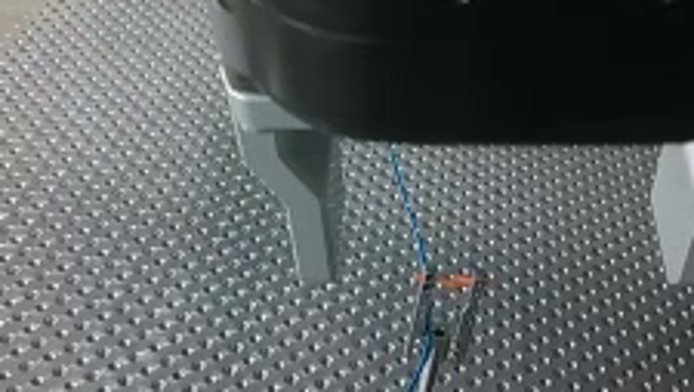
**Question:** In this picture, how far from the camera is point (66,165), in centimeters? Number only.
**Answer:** 76.4

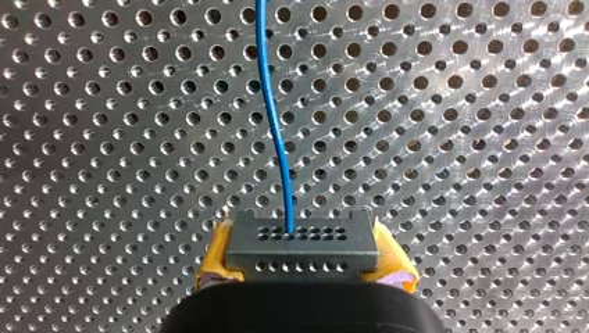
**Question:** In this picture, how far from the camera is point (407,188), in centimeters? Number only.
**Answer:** 28.2

